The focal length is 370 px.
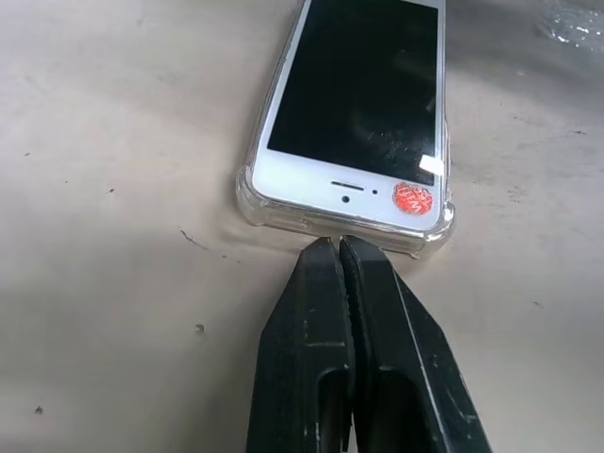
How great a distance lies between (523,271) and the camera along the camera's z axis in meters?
0.11

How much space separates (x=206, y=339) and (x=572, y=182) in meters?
0.13

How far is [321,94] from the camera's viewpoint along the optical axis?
0.399 ft

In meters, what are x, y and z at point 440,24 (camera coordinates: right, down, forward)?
(0.054, -0.080, 0.144)

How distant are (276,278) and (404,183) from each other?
0.05 meters

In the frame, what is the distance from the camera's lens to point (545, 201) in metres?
0.12

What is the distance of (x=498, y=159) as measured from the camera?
13.0cm

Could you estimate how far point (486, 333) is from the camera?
0.332 feet

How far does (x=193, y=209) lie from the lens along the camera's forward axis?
0.11 m

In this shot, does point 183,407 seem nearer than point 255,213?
Yes

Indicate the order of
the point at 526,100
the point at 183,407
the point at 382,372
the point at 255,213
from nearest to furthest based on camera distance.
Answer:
1. the point at 382,372
2. the point at 183,407
3. the point at 255,213
4. the point at 526,100

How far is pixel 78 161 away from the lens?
0.11m

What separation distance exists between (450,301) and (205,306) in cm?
6.8

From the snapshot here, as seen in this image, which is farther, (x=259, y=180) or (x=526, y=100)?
(x=526, y=100)

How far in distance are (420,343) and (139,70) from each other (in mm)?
130

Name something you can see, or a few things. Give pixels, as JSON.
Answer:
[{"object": "clear plastic phone case", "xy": [253, 201]}]

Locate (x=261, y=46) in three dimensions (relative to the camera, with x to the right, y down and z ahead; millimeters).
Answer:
(-15, -70, 142)

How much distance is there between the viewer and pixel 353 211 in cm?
10.4
